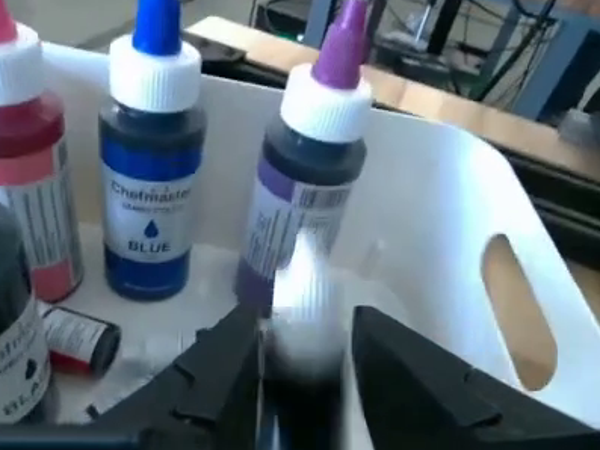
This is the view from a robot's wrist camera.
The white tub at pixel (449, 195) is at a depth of 6.8 inches.
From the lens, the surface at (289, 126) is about 5.7 inches away.
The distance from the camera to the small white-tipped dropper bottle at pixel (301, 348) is 3.9 inches.
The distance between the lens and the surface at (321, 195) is 5.9 inches.
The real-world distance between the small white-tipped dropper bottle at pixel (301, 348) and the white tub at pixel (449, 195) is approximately 3.8 inches.
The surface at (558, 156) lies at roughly 14.6 inches from the camera.
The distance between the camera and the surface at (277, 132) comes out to 5.9 inches.
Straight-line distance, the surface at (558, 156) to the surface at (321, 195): 11.4 inches.
